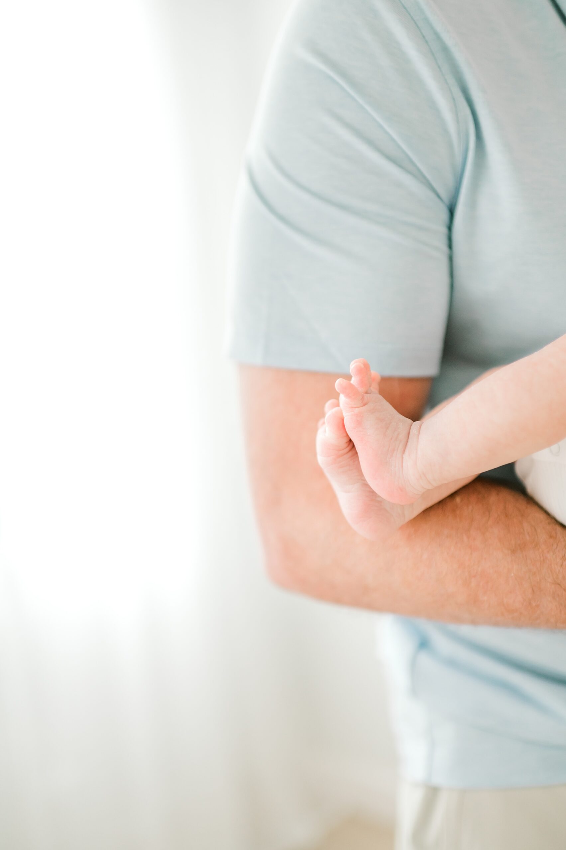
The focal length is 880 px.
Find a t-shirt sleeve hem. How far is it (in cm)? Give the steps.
Pixel: (338, 361)
Endpoints: (222, 351), (438, 363)
Size in the image = sqrt((438 - 222)**2 + (363 - 351)**2) = 216 px
True size ~ 16.5 cm
Depth = focal length * true size / size in the image = 880 * 16.5 / 216 = 67.2 cm
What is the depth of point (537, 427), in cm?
55.4
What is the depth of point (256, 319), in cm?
68.1
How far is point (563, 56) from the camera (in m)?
0.655
